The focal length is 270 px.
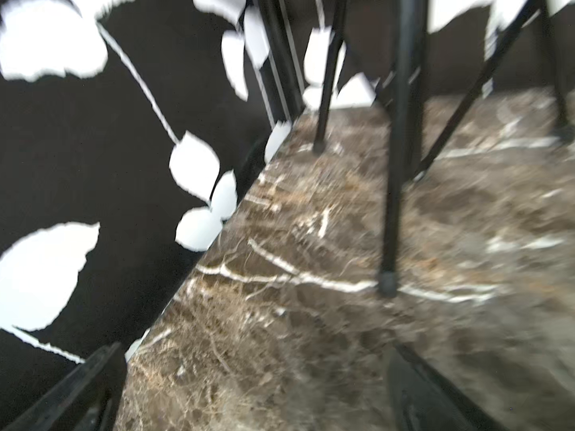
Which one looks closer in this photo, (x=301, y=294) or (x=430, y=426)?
(x=430, y=426)

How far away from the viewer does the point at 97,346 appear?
266 millimetres

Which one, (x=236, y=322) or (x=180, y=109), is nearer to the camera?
(x=236, y=322)

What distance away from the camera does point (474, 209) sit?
27.9 cm

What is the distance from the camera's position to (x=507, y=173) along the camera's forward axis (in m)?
0.298

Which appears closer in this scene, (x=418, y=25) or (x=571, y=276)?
(x=418, y=25)

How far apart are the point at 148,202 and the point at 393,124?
0.870 ft

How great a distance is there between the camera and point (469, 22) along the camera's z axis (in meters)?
0.358

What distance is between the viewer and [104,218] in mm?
258

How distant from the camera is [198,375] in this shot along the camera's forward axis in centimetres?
23.7

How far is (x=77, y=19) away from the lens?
0.215 meters

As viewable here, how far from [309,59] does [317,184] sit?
23.8 cm

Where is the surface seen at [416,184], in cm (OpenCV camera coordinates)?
(14.1, -3.3, 32.0)

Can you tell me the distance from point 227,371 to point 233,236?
15.1 cm

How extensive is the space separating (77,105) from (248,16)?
0.987 ft

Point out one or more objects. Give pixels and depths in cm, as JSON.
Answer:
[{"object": "brown marble tabletop", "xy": [292, 325], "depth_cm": 24.7}]

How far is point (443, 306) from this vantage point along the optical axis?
0.228 meters

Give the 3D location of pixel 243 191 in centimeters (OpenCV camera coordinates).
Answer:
(-7.7, -4.0, 44.7)
